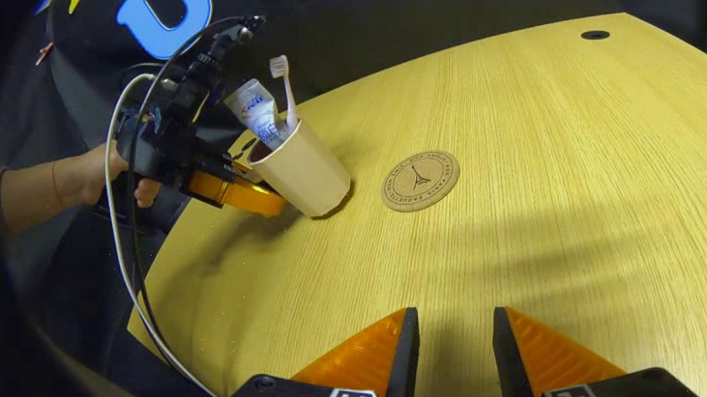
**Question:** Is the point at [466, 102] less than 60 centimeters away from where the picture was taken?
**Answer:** yep

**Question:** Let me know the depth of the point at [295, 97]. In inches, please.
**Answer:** around 30 inches

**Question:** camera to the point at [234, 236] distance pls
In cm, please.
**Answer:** around 50 centimeters

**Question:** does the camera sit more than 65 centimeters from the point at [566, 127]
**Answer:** nope

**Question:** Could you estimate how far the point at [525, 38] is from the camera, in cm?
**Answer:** around 46 centimeters

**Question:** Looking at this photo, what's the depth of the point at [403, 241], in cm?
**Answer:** around 29 centimeters

